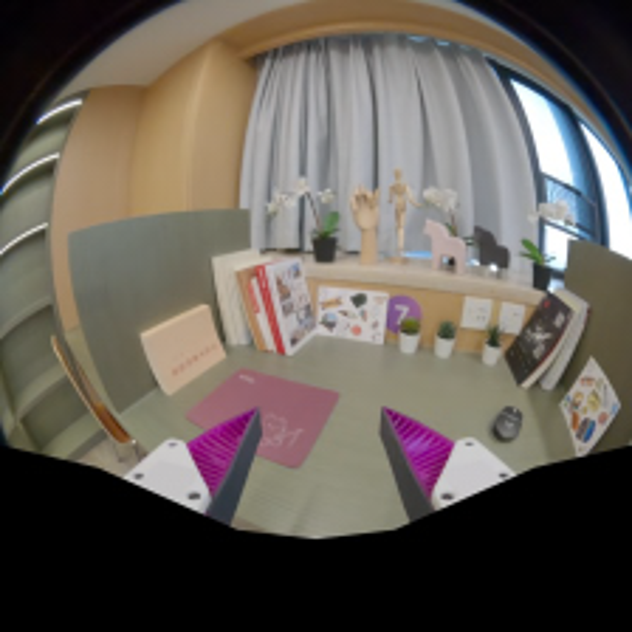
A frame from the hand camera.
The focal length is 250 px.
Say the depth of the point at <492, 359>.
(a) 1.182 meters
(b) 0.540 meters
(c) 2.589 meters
b
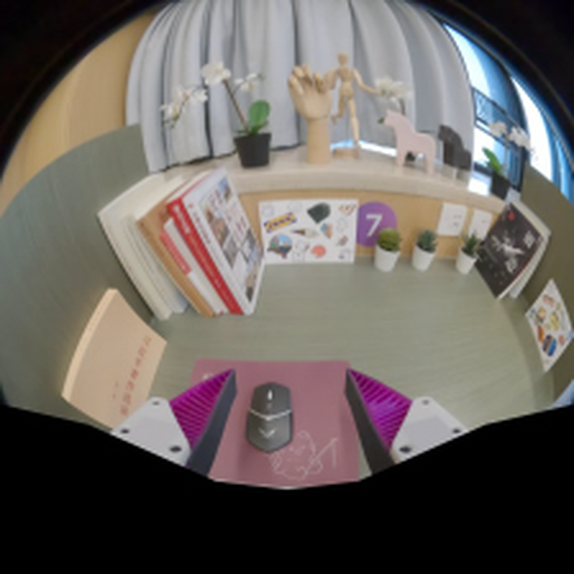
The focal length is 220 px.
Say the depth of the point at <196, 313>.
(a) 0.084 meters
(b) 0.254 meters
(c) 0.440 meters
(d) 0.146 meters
c
